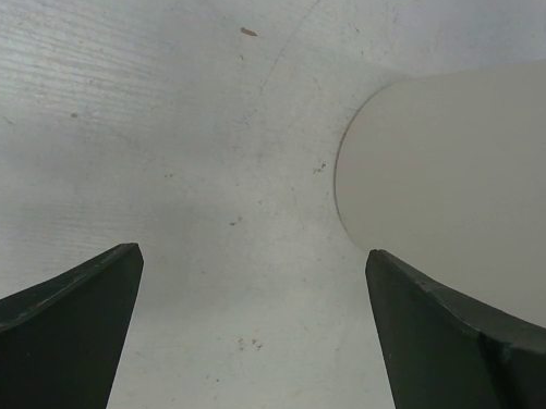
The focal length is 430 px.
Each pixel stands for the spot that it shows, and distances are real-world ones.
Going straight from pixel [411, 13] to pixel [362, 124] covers 10.4 centimeters.
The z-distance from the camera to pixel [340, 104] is 33.1 centimeters.
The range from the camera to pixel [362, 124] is 32.7 centimeters.
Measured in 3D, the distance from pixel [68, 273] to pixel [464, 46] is 38.2 centimeters.
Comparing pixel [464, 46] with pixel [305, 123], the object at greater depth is pixel [464, 46].
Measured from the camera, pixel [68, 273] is 11.3 centimeters away.
